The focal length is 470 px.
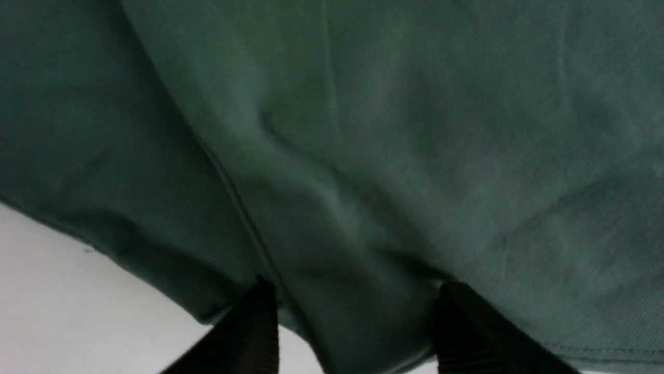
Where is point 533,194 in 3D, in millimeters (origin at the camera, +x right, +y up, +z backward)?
(49, 0, -122)

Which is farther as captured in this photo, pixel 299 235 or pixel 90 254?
pixel 90 254

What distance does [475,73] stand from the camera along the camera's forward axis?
0.401ft

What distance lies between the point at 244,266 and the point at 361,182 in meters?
0.043

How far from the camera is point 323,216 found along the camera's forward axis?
4.61 inches

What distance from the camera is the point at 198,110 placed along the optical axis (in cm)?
11.5

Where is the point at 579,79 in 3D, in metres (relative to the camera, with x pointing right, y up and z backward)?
(0.062, 0.030, -0.123)

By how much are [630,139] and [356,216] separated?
0.074 meters

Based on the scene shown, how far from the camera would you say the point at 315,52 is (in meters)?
0.121

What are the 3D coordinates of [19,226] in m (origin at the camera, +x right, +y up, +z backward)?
(-0.098, -0.009, -0.143)

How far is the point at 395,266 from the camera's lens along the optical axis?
12.0 cm

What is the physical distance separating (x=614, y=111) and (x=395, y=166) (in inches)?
2.35

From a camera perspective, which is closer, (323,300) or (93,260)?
(323,300)

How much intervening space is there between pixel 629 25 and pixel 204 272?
0.437 ft

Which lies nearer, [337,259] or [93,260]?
[337,259]

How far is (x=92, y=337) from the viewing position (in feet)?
0.479

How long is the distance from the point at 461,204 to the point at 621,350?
0.063 m

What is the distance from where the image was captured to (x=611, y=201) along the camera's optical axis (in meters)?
0.124

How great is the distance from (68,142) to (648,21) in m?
0.163

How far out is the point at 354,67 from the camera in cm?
12.1

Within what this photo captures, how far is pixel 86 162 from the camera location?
0.443 feet
